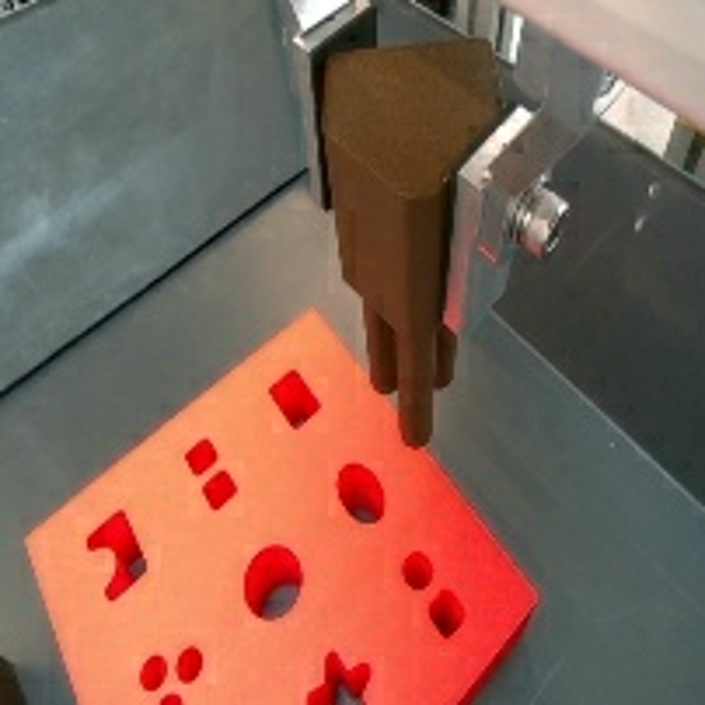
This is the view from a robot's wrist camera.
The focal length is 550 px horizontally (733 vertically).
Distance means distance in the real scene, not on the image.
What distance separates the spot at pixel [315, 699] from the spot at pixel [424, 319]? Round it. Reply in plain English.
Somewhere around 23 cm.
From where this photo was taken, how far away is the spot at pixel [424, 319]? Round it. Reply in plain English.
13 cm or so.
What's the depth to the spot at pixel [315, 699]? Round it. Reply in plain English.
It's 30 cm away.
